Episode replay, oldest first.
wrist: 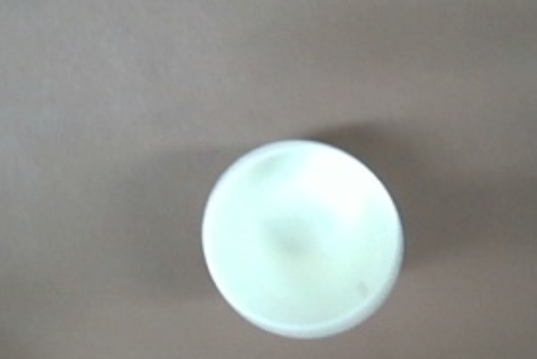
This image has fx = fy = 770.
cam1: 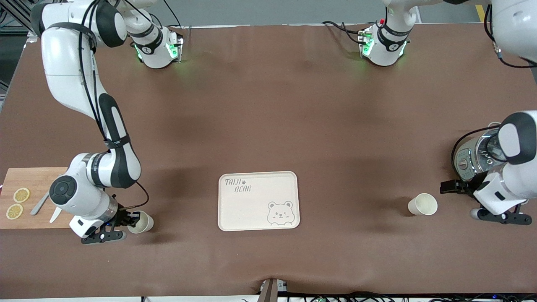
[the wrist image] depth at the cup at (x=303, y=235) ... 29.9 centimeters
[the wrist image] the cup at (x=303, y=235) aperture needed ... 7.8 centimeters
